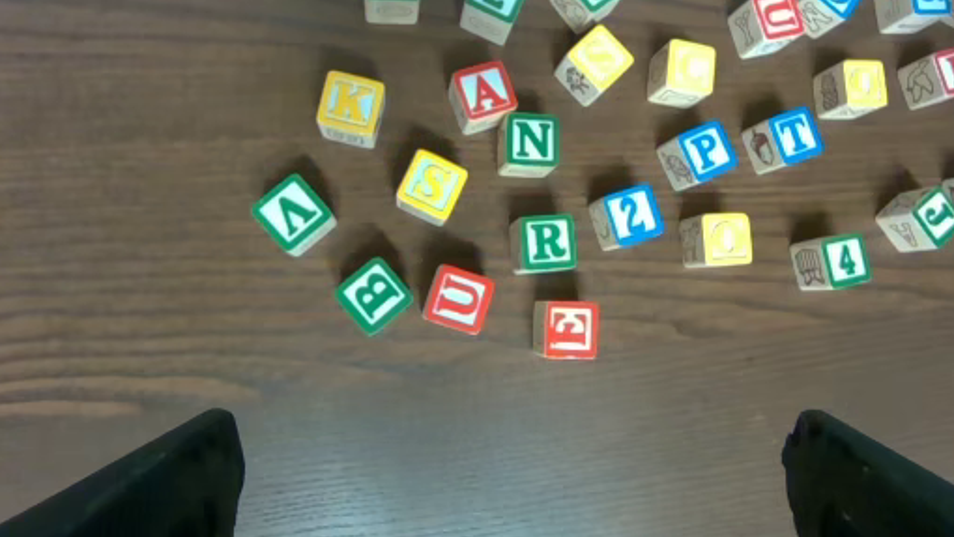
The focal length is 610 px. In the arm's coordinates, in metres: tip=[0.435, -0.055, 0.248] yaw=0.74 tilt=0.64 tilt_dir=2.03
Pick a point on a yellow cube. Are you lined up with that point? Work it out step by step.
Yellow cube: pixel (425, 195)
Where the gripper would land if it went straight down: (414, 358)
Offset right in the picture ~ 0.001 m
Offset up in the picture ~ 0.086 m
Picture right, in the arm's axes = (cos(yaw), sin(yaw)) = (cos(0.74), sin(0.74)) = (0.738, 0.674)
Picture up, in the arm's axes = (-sin(yaw), cos(yaw)) = (-0.674, 0.738)
Move = offset right * picture right + offset up * picture up = 0.001 * (0.738, 0.674) + 0.086 * (-0.674, 0.738) = (-0.057, 0.064) m
Goal = tip + move = (0.435, -0.055) + (-0.057, 0.064) = (0.378, 0.009) m
Distance to move = sqrt((-0.057)**2 + 0.064**2) = 0.086 m
Lined up (within 0.02 m)? 0.086 >= 0.02, so no
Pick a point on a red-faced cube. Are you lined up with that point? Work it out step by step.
Red-faced cube: pixel (459, 294)
Where the gripper would land if it went straight down: (414, 358)
Offset right in the picture ~ 0.020 m
Offset up in the picture ~ 0.034 m
Picture right, in the arm's axes = (cos(yaw), sin(yaw)) = (cos(0.74), sin(0.74)) = (0.738, 0.674)
Picture up, in the arm's axes = (-sin(yaw), cos(yaw)) = (-0.674, 0.738)
Move = offset right * picture right + offset up * picture up = 0.020 * (0.738, 0.674) + 0.034 * (-0.674, 0.738) = (-0.008, 0.039) m
Goal = tip + move = (0.435, -0.055) + (-0.008, 0.039) = (0.427, -0.016) m
Distance to move = sqrt((-0.008)**2 + 0.039**2) = 0.040 m
Lined up (within 0.02 m)? 0.040 >= 0.02, so no
